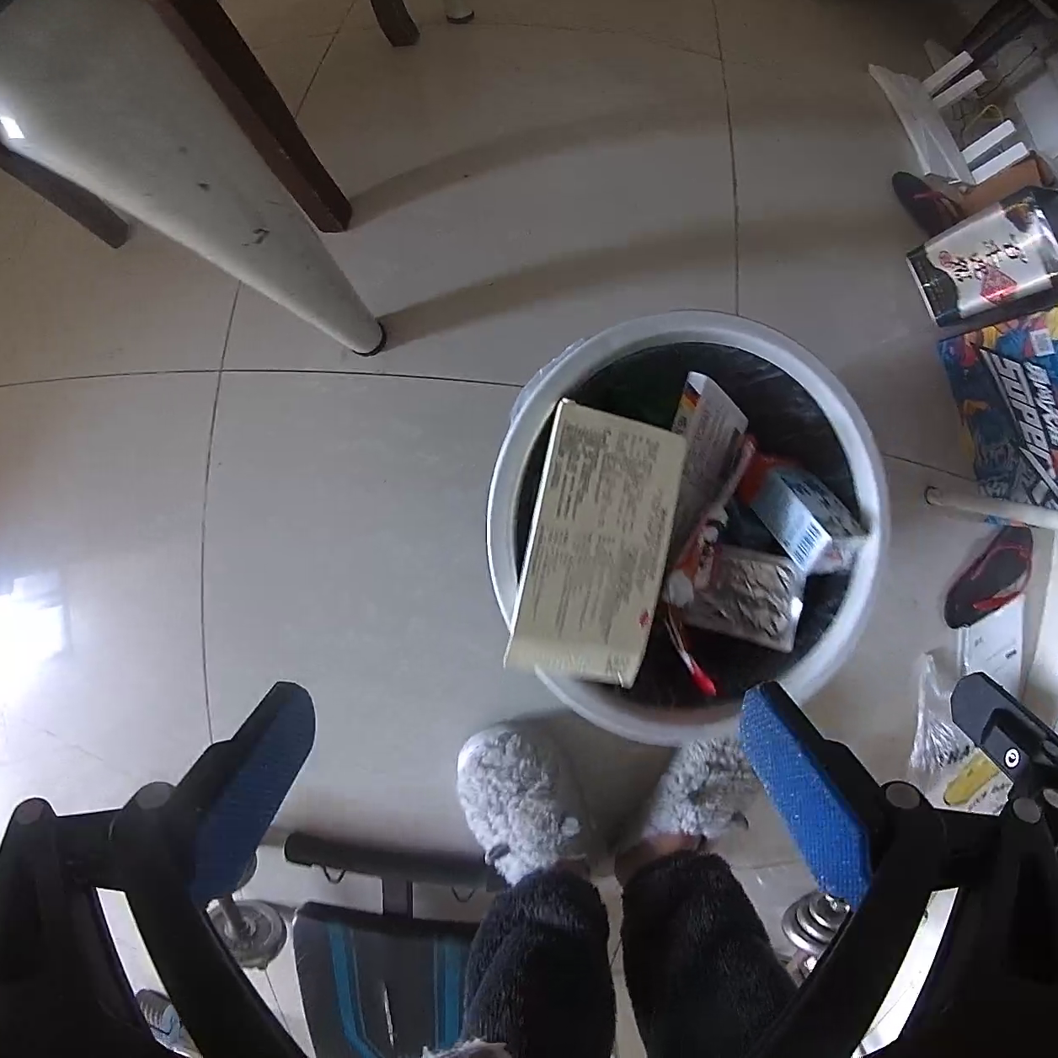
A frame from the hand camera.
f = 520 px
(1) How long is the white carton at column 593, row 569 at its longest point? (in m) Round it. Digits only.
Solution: 0.14
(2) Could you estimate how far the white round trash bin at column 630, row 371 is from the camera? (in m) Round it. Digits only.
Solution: 0.30
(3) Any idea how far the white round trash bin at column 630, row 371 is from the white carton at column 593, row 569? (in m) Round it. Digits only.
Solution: 0.13
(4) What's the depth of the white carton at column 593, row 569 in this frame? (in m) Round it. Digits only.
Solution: 0.27
